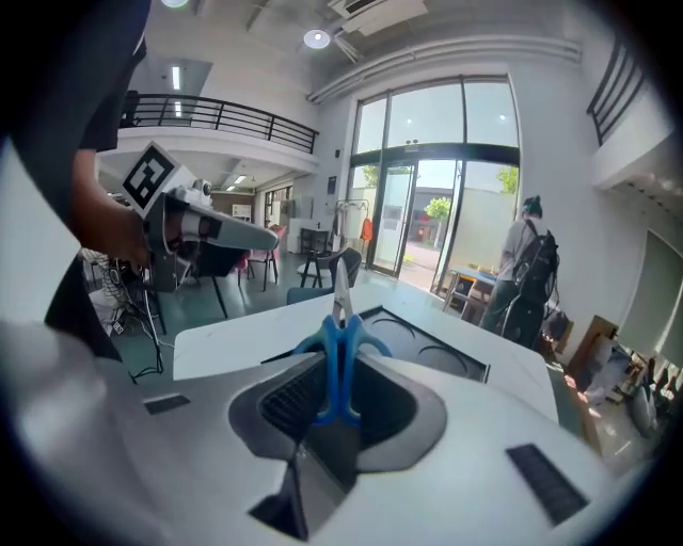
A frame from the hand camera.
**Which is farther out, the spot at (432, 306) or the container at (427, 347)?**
The spot at (432, 306).

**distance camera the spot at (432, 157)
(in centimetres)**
It's 232.4 cm away.

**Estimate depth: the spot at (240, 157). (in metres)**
That's 2.641 m.

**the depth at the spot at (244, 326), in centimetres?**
Its depth is about 34.0 cm.

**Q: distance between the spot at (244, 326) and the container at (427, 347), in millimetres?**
Roughly 396 mm in a straight line.

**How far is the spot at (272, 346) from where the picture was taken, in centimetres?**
30.4 cm.

